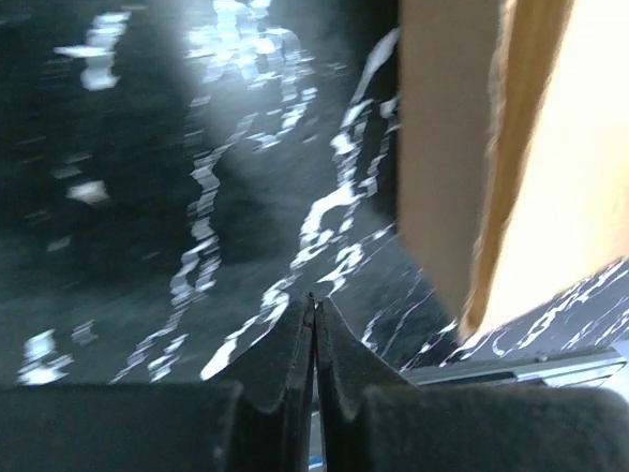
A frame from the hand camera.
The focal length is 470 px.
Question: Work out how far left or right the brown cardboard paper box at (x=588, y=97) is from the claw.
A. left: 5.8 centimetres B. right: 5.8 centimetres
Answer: B

